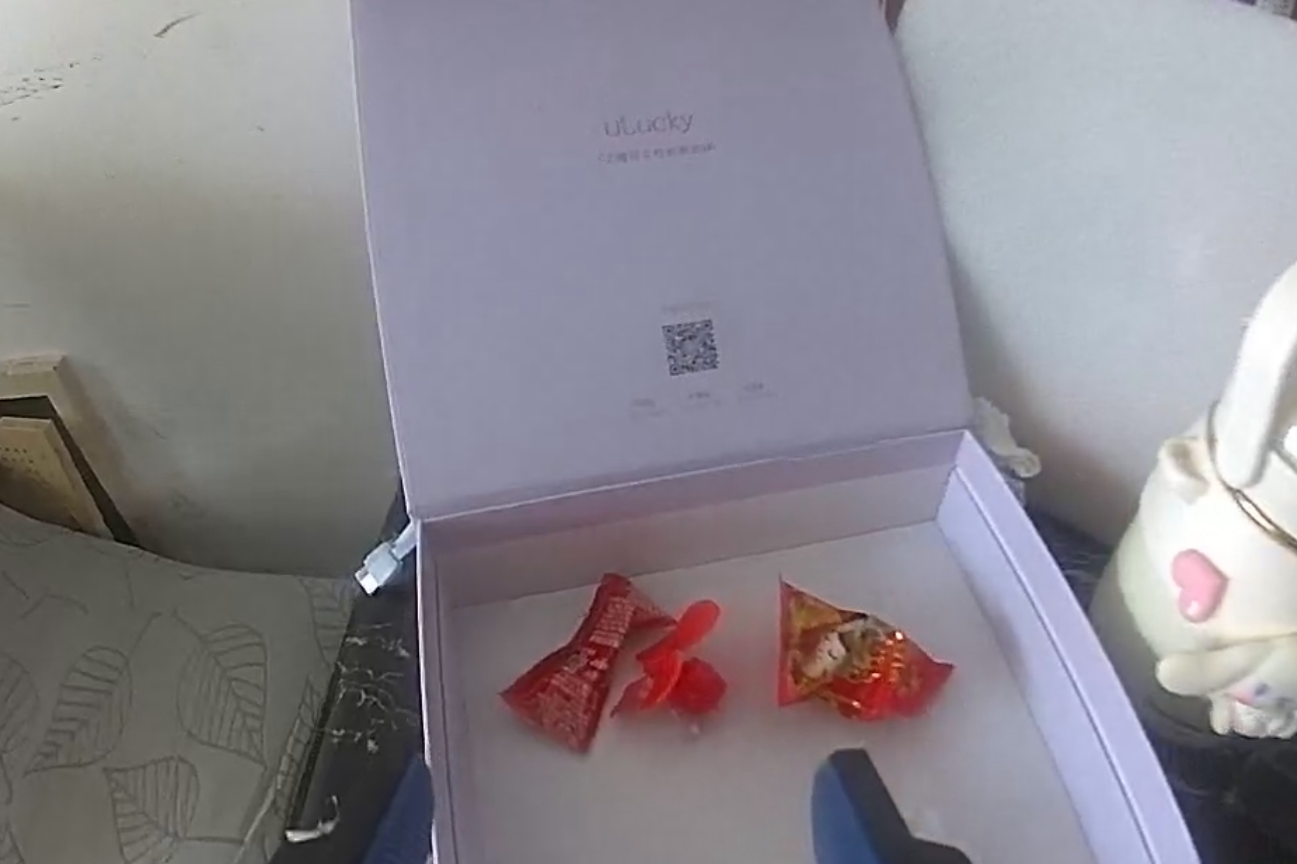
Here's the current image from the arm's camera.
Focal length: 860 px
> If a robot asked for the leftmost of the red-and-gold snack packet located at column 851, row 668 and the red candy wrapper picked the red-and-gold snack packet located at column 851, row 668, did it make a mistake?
Yes
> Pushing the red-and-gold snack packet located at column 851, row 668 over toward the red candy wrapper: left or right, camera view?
Left
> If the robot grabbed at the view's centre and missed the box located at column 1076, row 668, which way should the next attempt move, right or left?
Right
